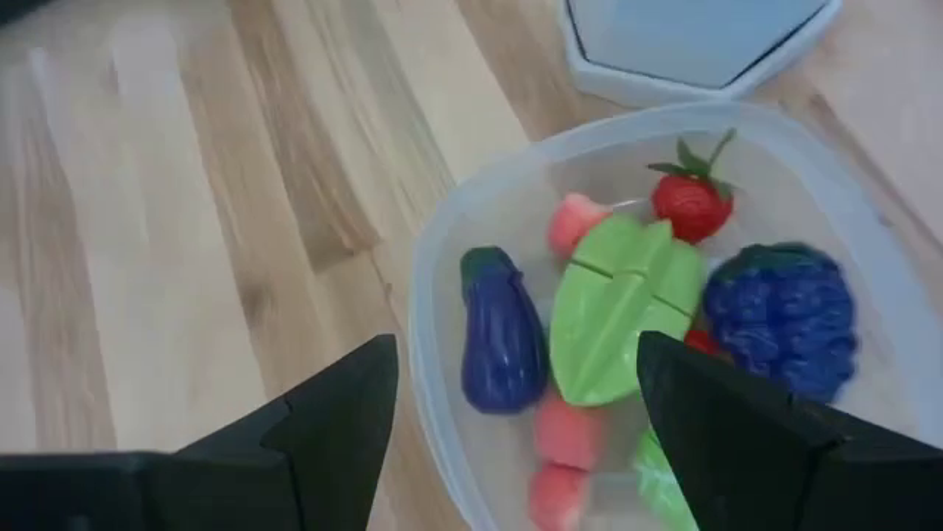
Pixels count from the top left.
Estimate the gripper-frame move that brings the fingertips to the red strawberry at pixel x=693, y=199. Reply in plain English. Measured from the fingertips in the gripper frame, the red strawberry at pixel x=693, y=199 lies 7.6 centimeters right, 1.5 centimeters up and 9.1 centimeters forward.
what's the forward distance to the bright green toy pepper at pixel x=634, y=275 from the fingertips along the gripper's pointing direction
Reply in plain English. Along the tool axis, the bright green toy pepper at pixel x=634, y=275 sits beyond the tool tip by 6.7 centimeters.
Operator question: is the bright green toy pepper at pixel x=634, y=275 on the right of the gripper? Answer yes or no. Yes.
